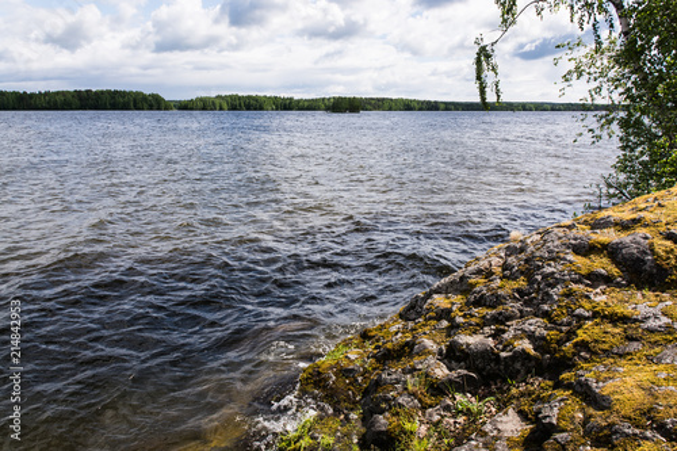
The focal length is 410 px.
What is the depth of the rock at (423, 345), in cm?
589.5
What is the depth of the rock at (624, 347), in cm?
430.9
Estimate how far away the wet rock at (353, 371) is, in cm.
639.8
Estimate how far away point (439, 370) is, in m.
5.348
